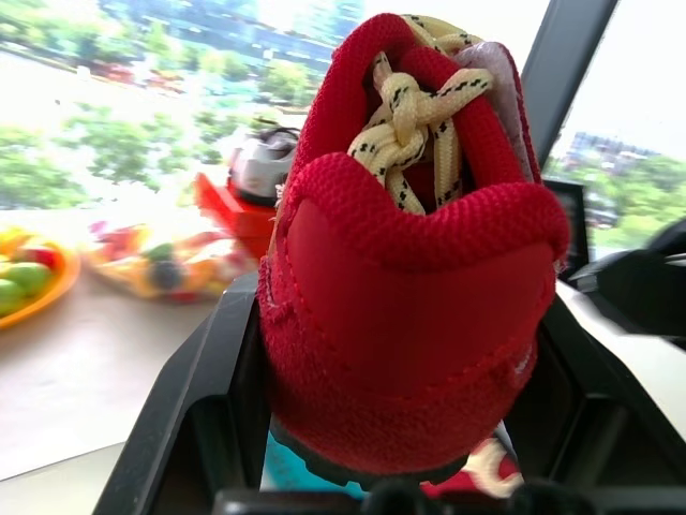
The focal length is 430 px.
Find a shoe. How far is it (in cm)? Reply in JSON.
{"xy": [405, 292], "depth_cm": 5.5}
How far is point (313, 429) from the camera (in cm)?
6.9
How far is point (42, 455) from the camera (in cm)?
24.7
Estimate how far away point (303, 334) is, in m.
0.06
